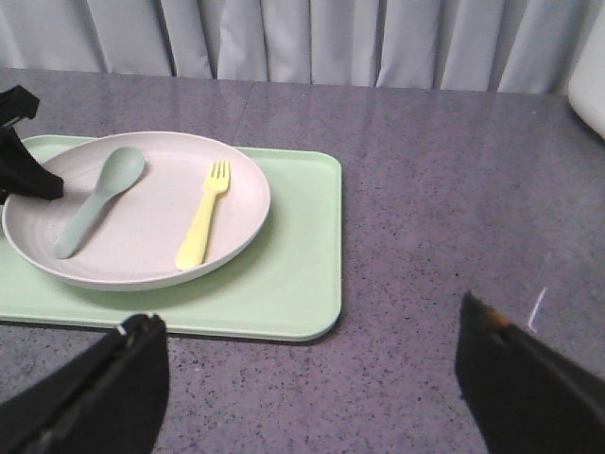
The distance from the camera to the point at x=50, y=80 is 71.0cm.
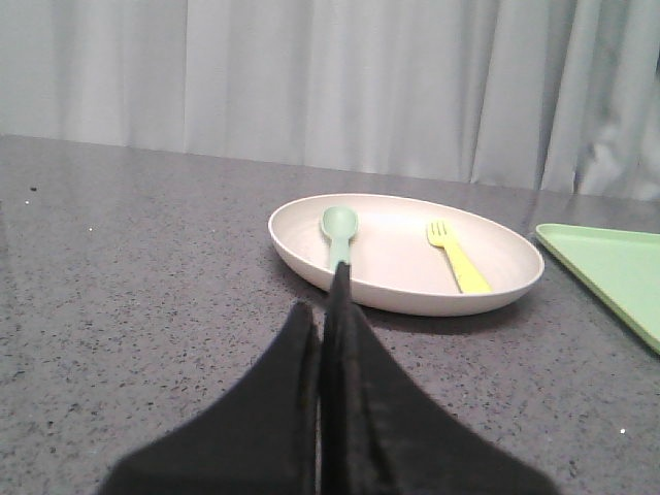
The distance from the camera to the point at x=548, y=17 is 69.7cm.
